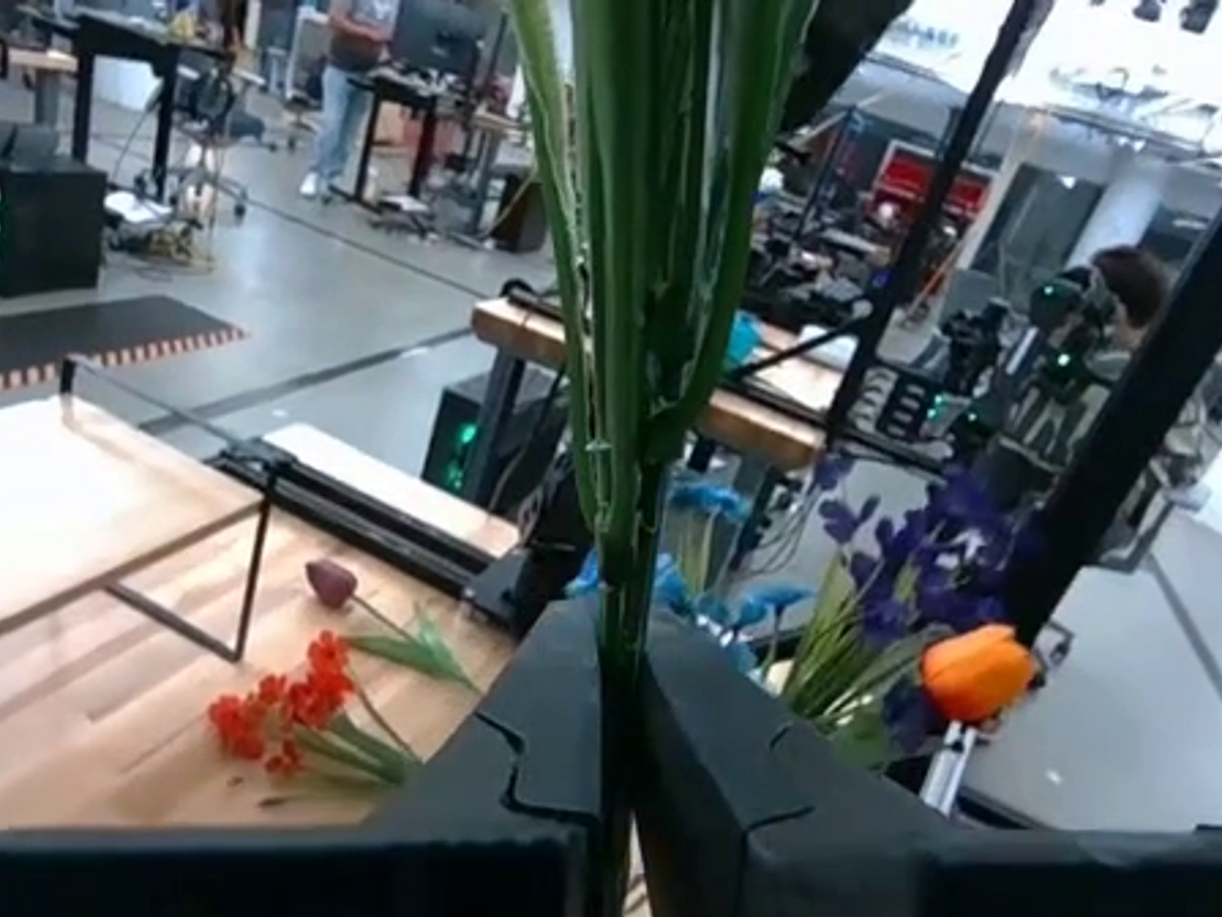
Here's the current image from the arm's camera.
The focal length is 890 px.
### What distance is the orange tulip at column 977, row 667 from the camera at?
37.8cm

### The small dark red tulip at column 328, row 577 — depth?
78.3cm

### Determine the physical width of the orange tulip at column 977, row 667.
4.4cm

